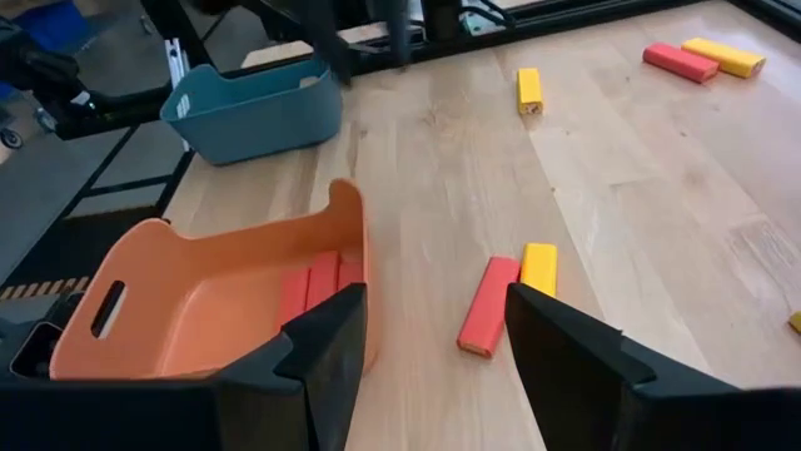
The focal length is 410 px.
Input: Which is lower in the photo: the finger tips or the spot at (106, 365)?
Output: The spot at (106, 365) is lower in the photo.
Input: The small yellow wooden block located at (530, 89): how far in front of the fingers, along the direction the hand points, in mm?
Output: Roughly 386mm ahead of the tips.
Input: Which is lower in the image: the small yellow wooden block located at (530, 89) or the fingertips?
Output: The fingertips are lower in the image.
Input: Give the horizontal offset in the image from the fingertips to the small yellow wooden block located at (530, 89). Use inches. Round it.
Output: 5in to the right, approximately.
